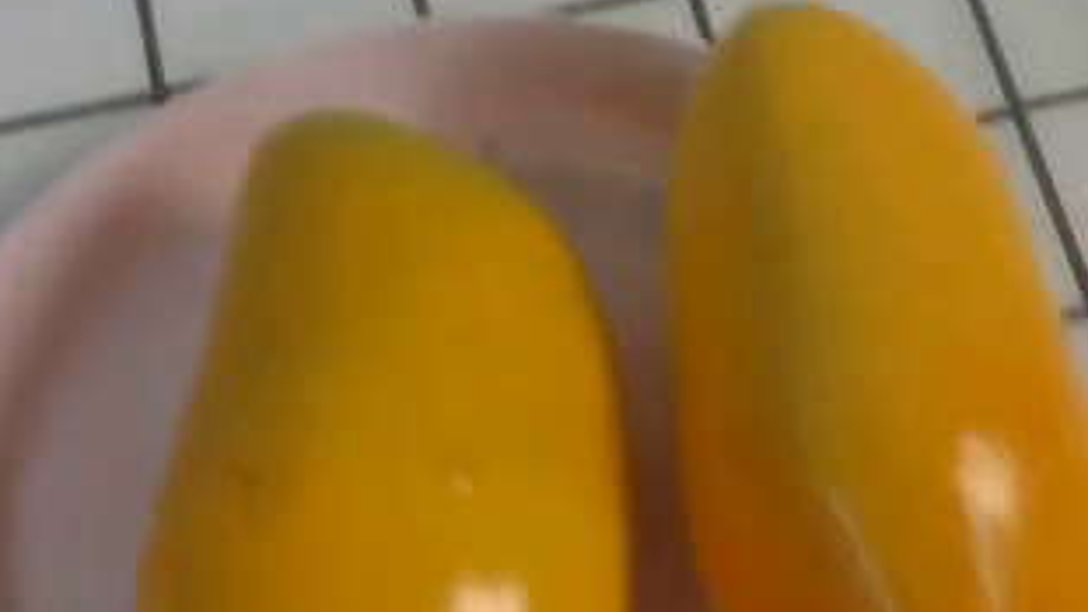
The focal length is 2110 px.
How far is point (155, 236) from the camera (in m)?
0.35
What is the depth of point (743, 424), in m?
0.28
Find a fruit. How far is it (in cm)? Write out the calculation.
Position in the image: (386, 568)
Endpoints: (168, 467), (627, 592)
Apparent span = √((627 - 168)² + (592 - 467)²) = 476 px
Real span ≈ 6.2 cm
Distance from the camera = focal length × real span / apparent span = 2110 × 6.2 / 476 = 27.5 cm
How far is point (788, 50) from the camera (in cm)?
31.0
